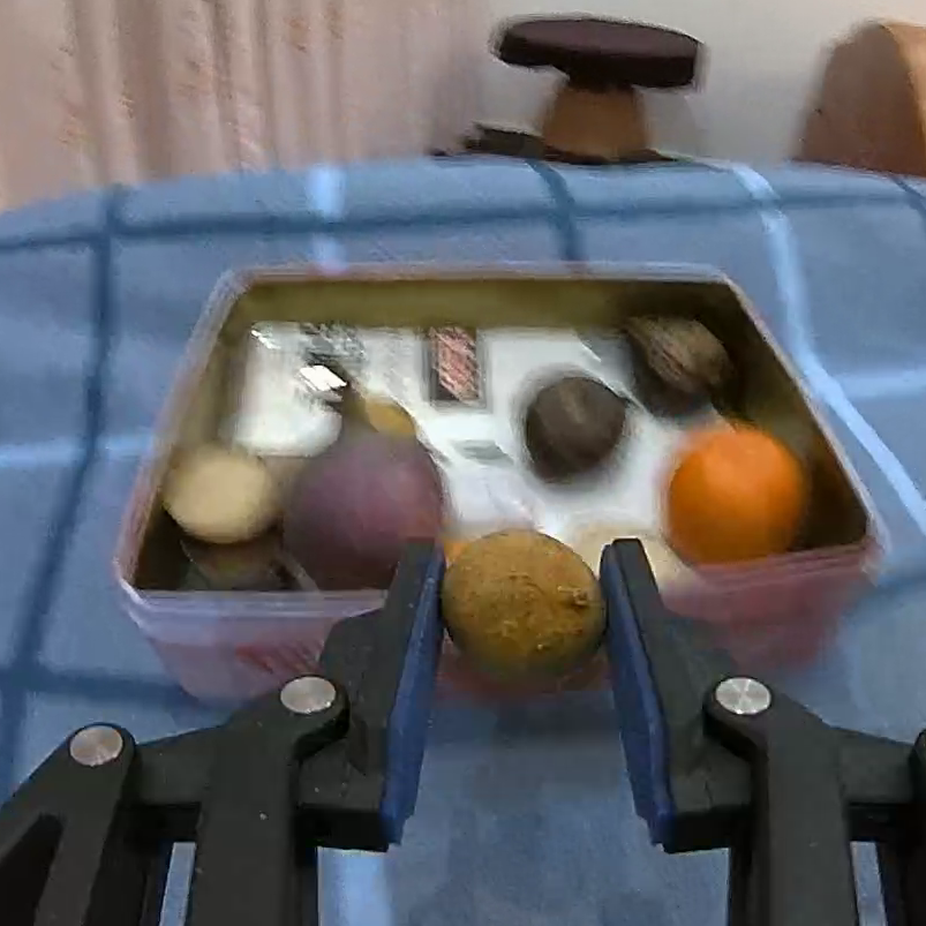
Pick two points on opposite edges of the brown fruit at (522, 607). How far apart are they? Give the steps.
Real size ~ 2.6 cm
Edge pixels: (503, 530), (542, 684)
Size in pixels = sqrt((542 - 503)**2 + (684 - 530)**2) = 159 px
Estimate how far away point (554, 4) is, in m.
2.269
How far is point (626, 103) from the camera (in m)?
1.988
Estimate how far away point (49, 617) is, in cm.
18.5
